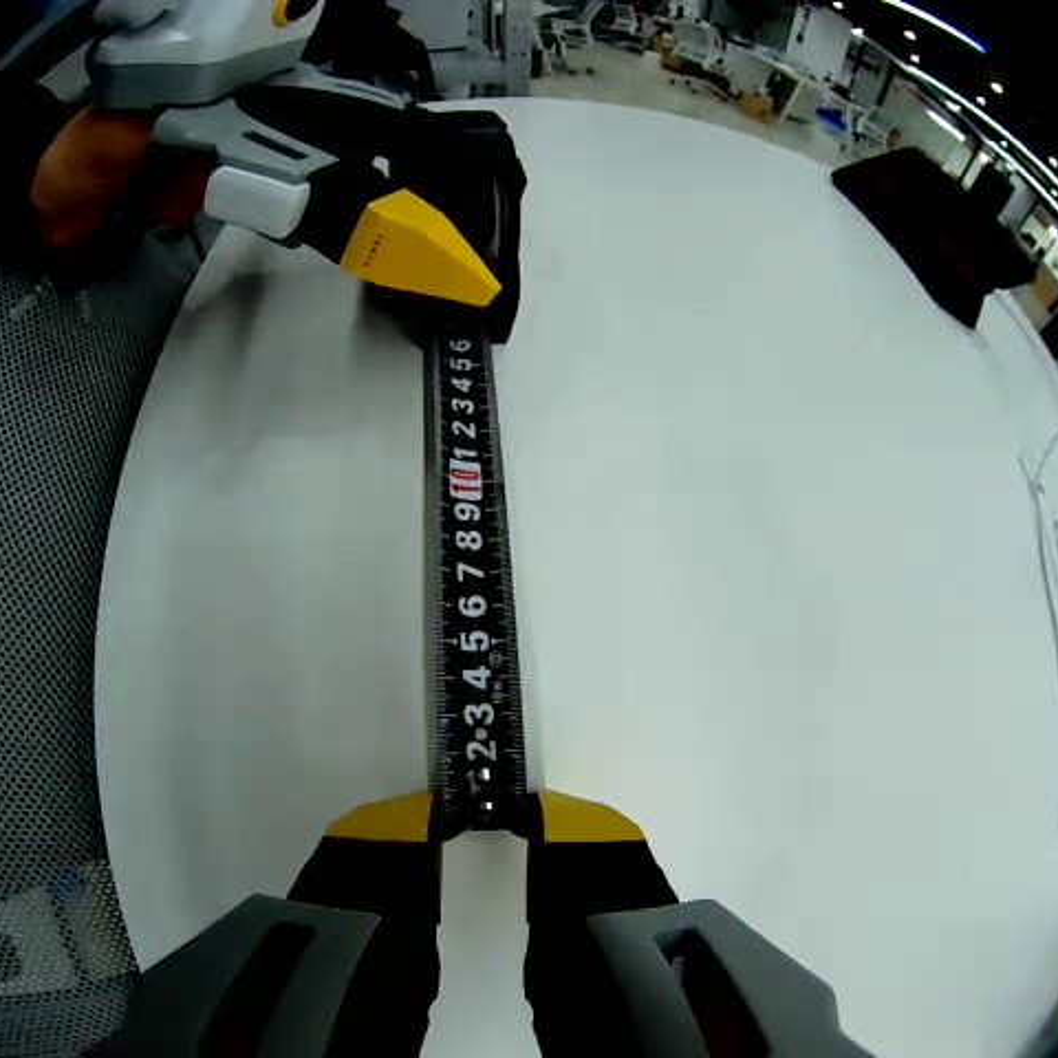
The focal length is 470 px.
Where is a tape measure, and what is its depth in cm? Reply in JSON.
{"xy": [483, 792], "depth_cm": 10.8}
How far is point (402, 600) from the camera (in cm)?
14.5
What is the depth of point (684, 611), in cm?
14.2
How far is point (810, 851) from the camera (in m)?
0.115
